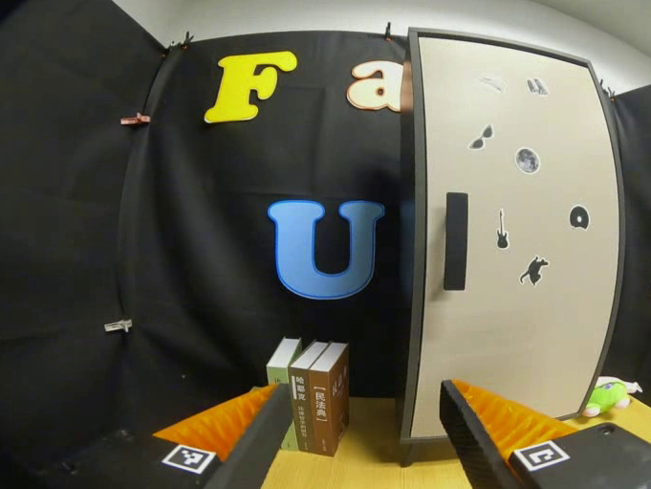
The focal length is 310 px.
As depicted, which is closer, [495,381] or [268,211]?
[495,381]

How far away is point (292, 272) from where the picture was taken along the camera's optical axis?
83.3 centimetres

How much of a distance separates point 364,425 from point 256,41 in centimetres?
136.6

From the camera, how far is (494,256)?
378mm

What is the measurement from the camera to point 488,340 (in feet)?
1.267

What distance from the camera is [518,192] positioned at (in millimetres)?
369

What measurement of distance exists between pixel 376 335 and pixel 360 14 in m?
1.284

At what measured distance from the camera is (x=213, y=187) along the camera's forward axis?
2.689ft

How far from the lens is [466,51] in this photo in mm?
374

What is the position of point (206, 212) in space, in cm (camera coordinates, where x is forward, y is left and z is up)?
(81.1, 33.5, 9.9)

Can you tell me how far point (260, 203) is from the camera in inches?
32.67

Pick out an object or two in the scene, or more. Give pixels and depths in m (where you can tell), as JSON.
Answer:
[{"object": "cabinet", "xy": [518, 325], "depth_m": 0.376}, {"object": "handle", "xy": [456, 241], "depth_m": 0.359}, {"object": "green plush toy", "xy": [606, 397]}]

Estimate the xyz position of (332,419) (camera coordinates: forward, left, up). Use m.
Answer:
(0.499, -0.002, -0.381)

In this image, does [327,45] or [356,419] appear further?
[327,45]

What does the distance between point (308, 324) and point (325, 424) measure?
0.373 m

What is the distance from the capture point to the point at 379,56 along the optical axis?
2.733ft

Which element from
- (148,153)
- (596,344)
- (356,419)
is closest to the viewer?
(596,344)

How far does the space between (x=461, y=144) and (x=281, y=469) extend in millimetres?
744
